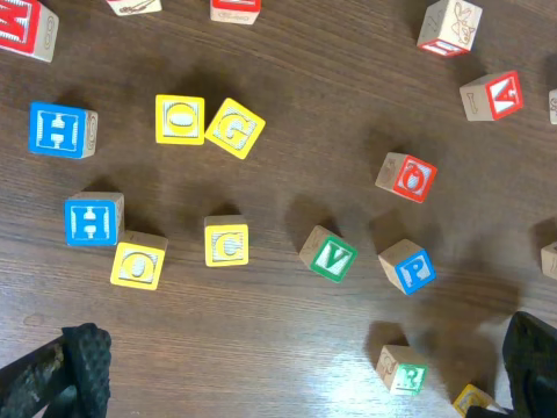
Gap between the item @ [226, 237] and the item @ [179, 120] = 2.1 inches
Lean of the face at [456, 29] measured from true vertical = 90°
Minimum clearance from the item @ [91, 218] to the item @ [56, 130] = 0.9 inches
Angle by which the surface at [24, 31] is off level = 6°
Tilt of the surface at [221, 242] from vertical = 90°
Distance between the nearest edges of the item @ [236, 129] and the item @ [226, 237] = 1.7 inches
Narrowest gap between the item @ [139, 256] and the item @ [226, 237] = 1.1 inches
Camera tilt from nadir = 16°
